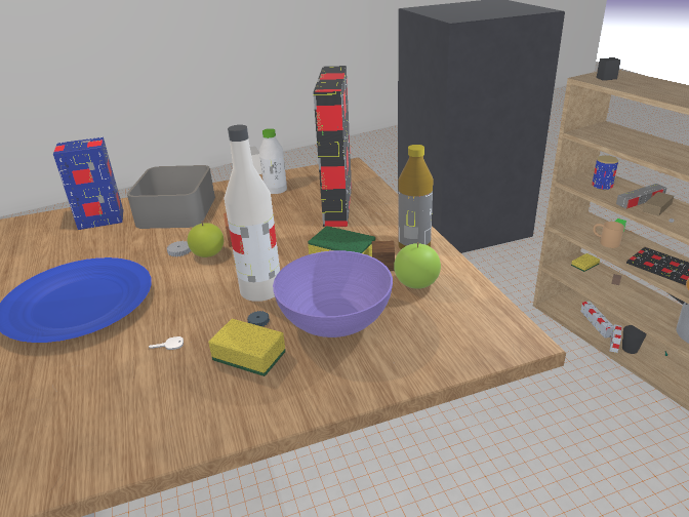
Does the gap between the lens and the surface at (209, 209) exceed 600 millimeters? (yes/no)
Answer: Yes
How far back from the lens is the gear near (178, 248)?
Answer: 1161 millimeters
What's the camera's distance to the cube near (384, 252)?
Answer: 1051 millimeters
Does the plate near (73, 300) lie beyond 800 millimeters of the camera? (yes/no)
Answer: Yes
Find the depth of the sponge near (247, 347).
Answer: 843 millimeters
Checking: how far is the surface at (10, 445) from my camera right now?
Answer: 754 millimeters
